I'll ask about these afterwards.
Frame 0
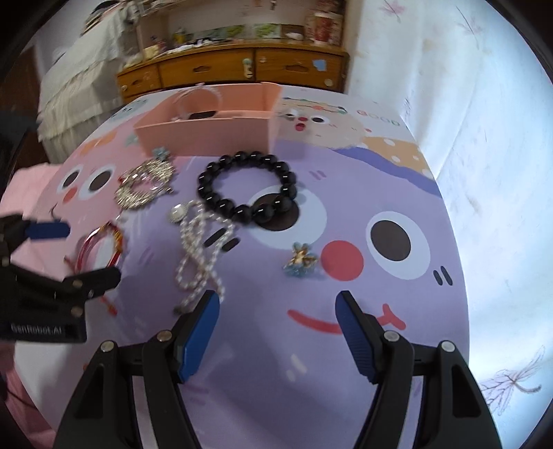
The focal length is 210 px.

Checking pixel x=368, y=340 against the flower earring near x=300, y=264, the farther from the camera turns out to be the flower earring near x=300, y=264.
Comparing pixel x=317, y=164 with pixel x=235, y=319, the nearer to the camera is pixel x=235, y=319.
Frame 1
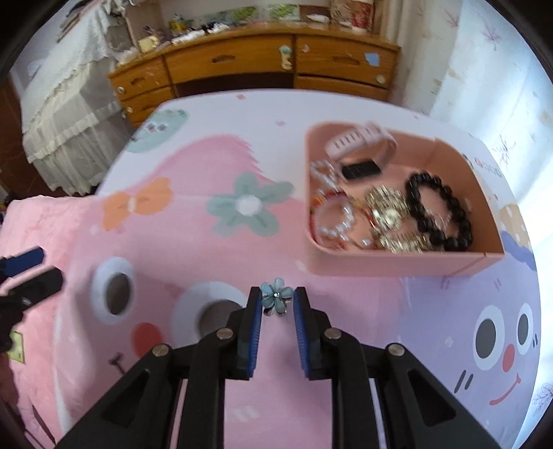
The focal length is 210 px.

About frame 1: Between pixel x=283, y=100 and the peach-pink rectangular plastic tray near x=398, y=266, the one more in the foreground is the peach-pink rectangular plastic tray near x=398, y=266.
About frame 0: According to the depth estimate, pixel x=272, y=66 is 24.9 inches from the camera.
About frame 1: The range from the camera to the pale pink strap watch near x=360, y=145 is 5.8 inches.
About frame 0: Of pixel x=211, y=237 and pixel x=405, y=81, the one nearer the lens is pixel x=211, y=237.
